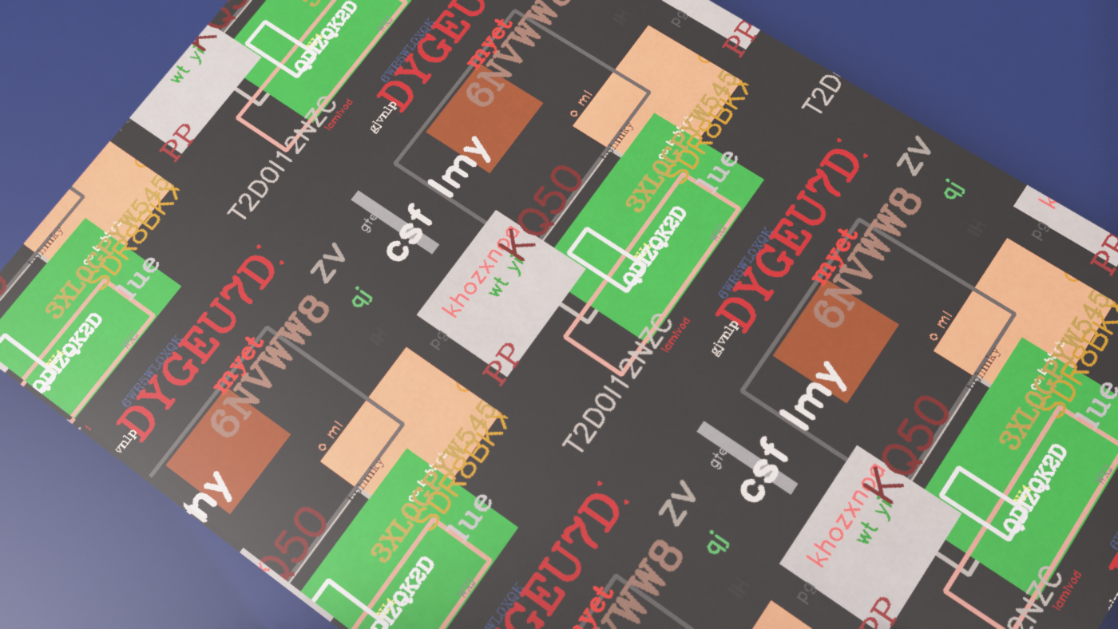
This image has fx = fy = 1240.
### From the viewpoint of this shot, is the spot at column 291, row 566 under 40 centimetres away? True or false?
true

### How far apart, point to point, are the spot at column 291, row 566 and the spot at column 1081, row 136? (Unit: centimeters)
Approximately 15.7 centimetres.

### What is the Euclidean distance between the spot at column 1083, row 128 and the spot at column 35, row 480? (Unit: centimeters)
Around 19.7 centimetres, point to point.

### From the spot at column 844, row 528, how far is the spot at column 690, row 456? (Unit: centimeters)
2.6 centimetres or so.

